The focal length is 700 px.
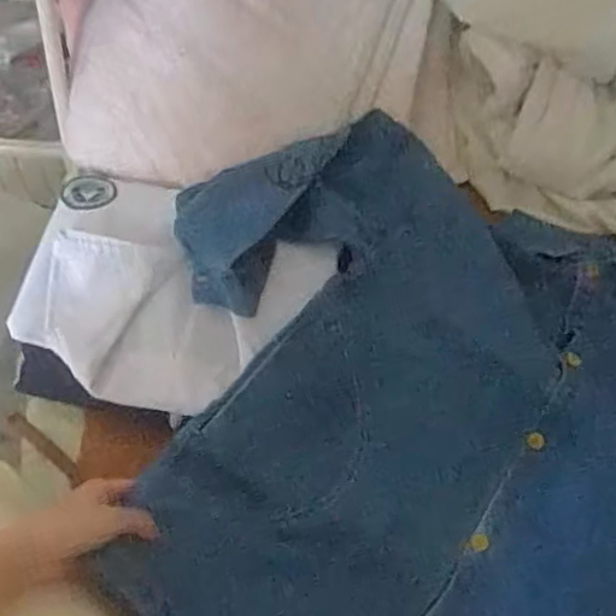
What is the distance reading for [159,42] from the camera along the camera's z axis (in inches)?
29.45

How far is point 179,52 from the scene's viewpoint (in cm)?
75.2

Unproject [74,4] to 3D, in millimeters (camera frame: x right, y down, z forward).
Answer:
(-241, -299, 808)

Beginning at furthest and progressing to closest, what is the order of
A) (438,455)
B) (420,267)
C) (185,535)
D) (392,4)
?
(392,4) → (420,267) → (438,455) → (185,535)

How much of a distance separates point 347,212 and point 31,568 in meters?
0.439

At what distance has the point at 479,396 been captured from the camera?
705 mm

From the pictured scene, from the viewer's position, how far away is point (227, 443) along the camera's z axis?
0.613 m

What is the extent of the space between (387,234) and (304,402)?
0.199 m

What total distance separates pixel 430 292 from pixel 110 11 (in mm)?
409

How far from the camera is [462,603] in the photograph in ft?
1.921

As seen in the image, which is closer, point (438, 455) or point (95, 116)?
point (438, 455)

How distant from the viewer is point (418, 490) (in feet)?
2.102

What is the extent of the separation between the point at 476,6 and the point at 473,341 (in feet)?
1.213

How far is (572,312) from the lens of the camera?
0.754m

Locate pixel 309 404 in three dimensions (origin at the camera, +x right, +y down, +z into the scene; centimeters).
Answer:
(0.1, 9.5, 65.2)

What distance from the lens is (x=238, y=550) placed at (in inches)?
22.13

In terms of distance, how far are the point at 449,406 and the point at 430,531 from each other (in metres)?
0.132

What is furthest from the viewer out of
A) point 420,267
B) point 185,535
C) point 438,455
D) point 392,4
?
point 392,4

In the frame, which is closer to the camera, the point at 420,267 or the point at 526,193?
the point at 420,267

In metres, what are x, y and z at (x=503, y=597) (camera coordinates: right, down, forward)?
(0.177, 0.263, 0.594)

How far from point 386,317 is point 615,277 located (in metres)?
0.263

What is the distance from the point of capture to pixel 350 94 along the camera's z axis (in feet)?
2.676

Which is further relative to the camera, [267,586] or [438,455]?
[438,455]
